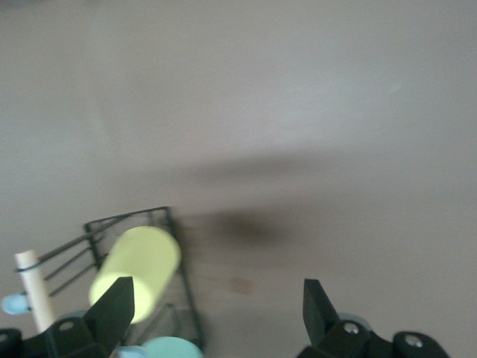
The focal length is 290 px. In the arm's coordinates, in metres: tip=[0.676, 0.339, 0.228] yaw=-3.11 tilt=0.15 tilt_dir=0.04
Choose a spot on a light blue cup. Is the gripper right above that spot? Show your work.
Light blue cup: pixel (13, 303)
Where the gripper would land: (256, 204)
Gap right in the image ≈ -0.234 m
Gap up in the image ≈ -0.077 m
Image right, in the arm's axes = (cos(yaw), sin(yaw)) = (cos(-3.11), sin(-3.11)) = (-1.000, -0.032)
Image up, in the arm's axes = (-sin(yaw), cos(yaw)) = (0.032, -1.000)
Move = gap right × image right + gap up × image up = -0.234 × (-1.000, -0.032) + (-0.077) × (0.032, -1.000) = (0.232, 0.084) m
Goal = tip + move = (0.676, 0.339) + (0.232, 0.084) = (0.908, 0.423) m
Distance to move = √(0.232² + 0.084²) = 0.247 m
Lined up (within 0.02 m)? 0.247 ≥ 0.02, so no
